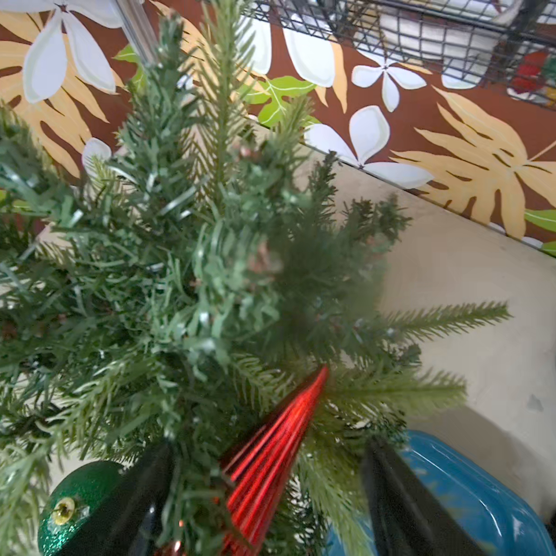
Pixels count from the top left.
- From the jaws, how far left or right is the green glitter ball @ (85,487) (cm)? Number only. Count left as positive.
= 11.2
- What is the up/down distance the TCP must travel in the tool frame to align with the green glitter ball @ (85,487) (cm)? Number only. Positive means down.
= 10.4
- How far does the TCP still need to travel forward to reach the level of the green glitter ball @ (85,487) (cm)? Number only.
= 5.3
